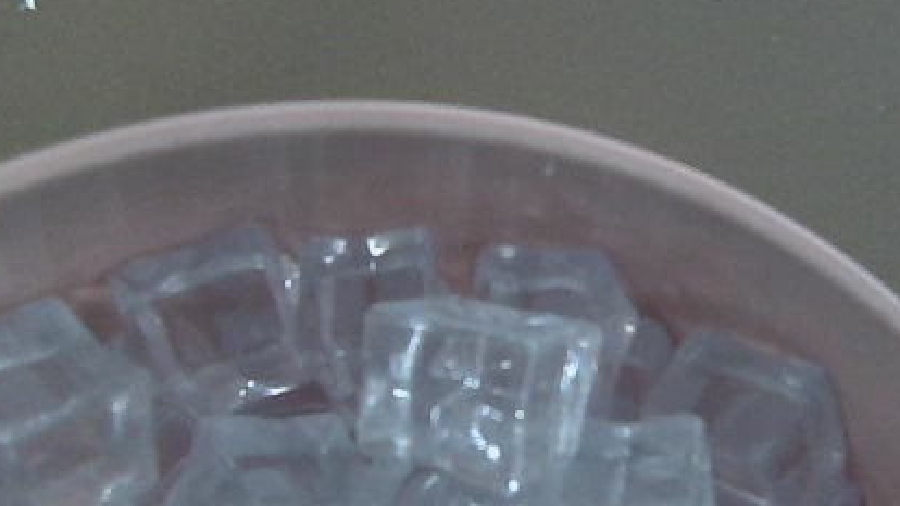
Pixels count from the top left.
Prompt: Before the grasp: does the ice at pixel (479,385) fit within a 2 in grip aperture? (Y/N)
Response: Y.

